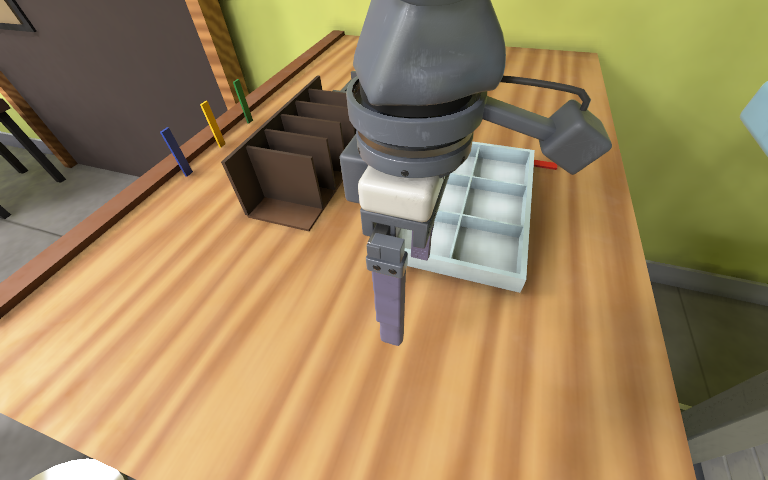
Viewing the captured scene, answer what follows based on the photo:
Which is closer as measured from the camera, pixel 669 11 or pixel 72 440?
pixel 72 440

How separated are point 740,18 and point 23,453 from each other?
2310mm

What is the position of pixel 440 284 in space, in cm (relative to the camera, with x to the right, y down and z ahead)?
(7.4, 5.8, 44.2)

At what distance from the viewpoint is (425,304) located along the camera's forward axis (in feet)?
1.385

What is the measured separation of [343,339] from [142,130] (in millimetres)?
1852

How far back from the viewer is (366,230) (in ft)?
0.644

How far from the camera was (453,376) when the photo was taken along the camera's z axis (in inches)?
14.22

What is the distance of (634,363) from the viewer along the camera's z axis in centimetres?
36.4

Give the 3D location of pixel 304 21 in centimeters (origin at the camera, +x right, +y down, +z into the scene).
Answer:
(-27.1, -74.5, 115.2)

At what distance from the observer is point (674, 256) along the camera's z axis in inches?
52.84

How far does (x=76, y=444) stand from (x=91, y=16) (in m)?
1.649

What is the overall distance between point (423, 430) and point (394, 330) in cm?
14.4

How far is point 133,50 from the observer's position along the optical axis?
1.346 metres

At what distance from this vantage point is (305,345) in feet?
1.282

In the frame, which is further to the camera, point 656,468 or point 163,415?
point 163,415

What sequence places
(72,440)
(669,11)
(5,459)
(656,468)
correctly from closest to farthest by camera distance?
(656,468), (72,440), (669,11), (5,459)

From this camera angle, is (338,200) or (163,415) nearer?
(163,415)

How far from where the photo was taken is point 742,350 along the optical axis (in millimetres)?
1174

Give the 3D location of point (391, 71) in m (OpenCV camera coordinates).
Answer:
(0.003, -0.067, 0.134)

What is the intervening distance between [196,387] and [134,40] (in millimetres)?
1534

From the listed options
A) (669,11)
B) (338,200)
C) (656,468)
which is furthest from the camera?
(669,11)

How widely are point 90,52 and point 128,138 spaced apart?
43.8 centimetres

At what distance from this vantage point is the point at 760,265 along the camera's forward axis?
1253 millimetres
